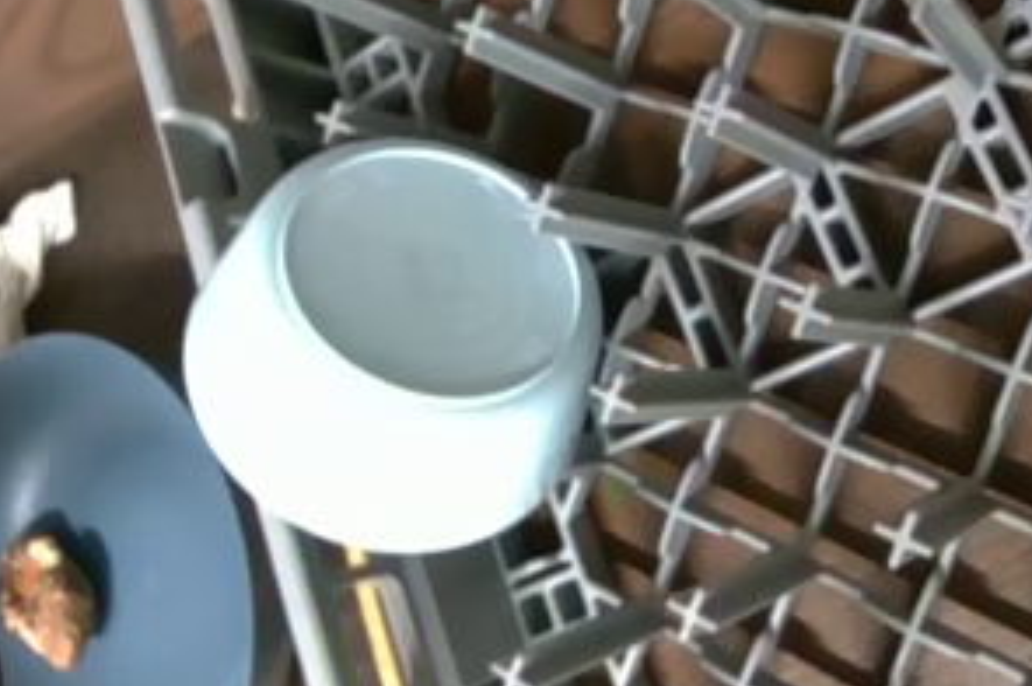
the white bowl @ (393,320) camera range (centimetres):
28.6
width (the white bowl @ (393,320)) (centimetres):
10.3
